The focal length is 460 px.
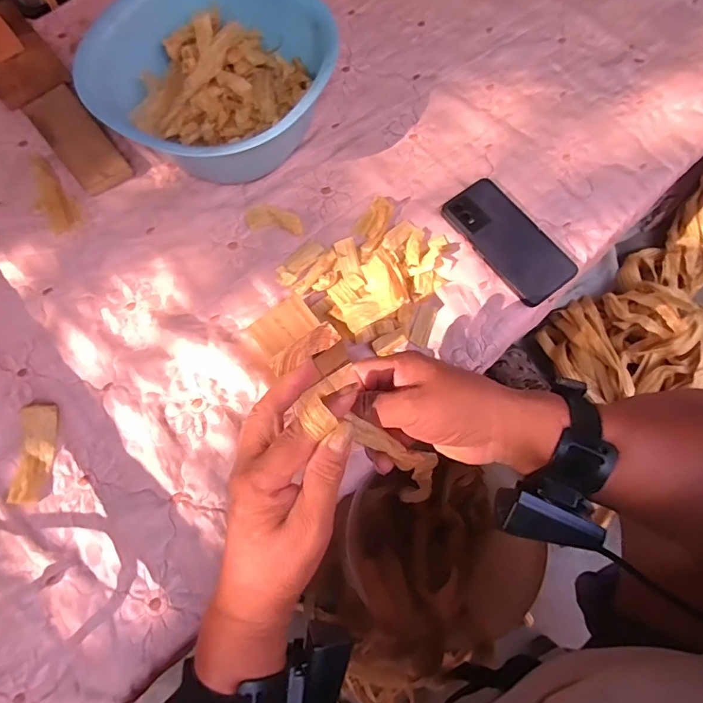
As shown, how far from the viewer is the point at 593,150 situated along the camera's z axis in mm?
580

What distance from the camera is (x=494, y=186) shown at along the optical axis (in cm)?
56.5

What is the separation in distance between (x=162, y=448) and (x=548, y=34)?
743 millimetres

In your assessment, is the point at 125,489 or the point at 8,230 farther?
the point at 8,230

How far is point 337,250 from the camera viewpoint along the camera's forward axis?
54.3 cm

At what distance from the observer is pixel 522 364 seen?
83.3 centimetres

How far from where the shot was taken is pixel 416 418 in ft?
0.992

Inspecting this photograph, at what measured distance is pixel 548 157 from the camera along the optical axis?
583mm

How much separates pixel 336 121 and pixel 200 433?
42.8cm

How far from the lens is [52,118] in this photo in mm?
596

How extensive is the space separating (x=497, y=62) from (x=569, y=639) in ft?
2.875

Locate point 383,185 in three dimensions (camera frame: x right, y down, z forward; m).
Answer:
(0.042, -0.208, 0.575)

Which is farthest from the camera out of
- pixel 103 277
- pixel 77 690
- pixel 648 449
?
pixel 103 277

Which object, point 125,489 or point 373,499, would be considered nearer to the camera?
point 125,489

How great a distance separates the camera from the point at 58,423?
504mm

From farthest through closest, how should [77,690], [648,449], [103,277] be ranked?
1. [103,277]
2. [77,690]
3. [648,449]

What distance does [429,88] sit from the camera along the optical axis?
616 mm

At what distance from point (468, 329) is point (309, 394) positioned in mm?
191

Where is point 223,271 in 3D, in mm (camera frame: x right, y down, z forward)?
(-149, -95, 553)

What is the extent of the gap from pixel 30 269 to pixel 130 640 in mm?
421

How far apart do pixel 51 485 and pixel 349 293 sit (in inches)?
14.49

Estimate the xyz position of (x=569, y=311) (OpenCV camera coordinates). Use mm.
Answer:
(405, -74, 831)
